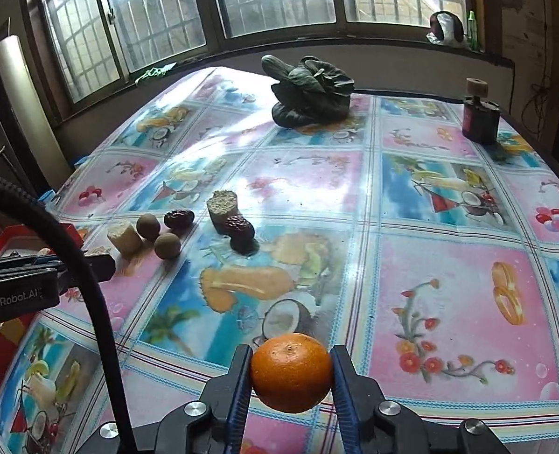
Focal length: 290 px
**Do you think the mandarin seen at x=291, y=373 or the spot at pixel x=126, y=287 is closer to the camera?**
The mandarin seen at x=291, y=373 sits closer.

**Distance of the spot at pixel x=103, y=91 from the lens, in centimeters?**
150.6 centimeters.

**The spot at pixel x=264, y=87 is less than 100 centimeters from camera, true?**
Yes

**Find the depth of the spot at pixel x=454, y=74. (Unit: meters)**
I'd say 0.961 meters.

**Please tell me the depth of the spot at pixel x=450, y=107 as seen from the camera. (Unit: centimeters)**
About 46.0 centimeters from the camera.

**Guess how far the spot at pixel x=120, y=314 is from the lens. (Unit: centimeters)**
That's 19.3 centimeters.

